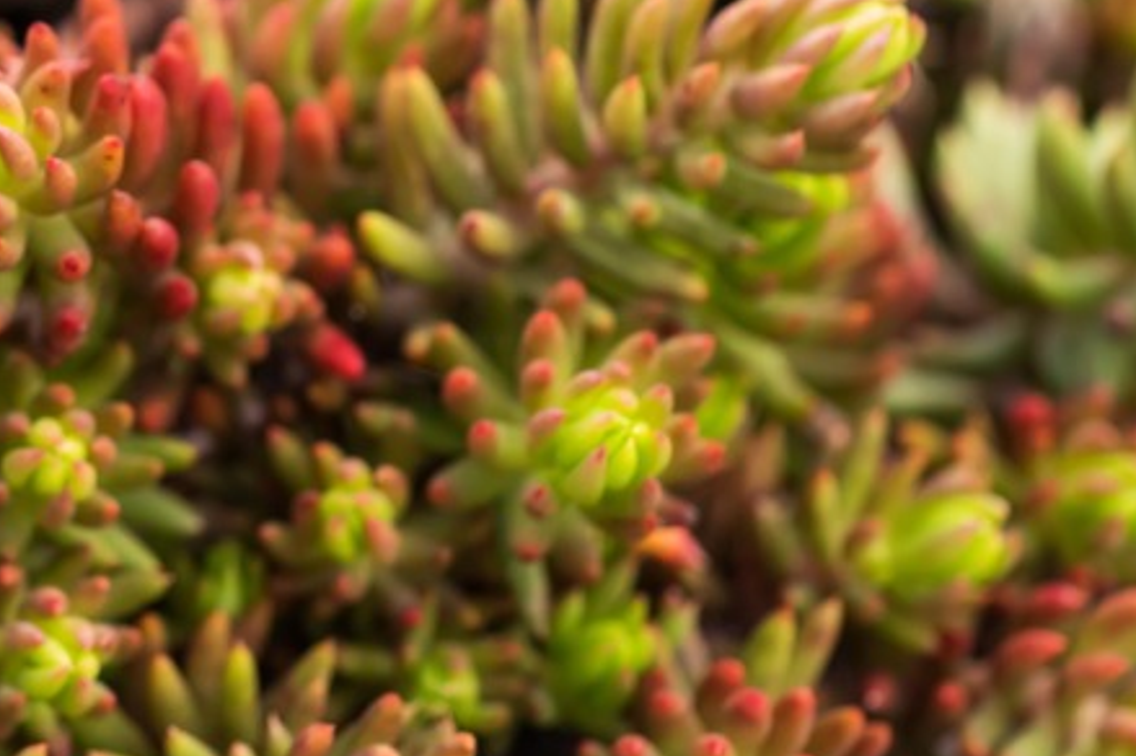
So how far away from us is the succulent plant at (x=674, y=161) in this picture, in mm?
209 mm
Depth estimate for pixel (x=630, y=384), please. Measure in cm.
20.3 cm
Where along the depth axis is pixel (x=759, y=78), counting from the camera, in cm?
20.3 cm
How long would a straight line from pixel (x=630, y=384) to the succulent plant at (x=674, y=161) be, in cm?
1.6 cm
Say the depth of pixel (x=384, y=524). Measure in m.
0.203 m
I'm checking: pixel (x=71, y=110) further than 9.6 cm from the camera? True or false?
True
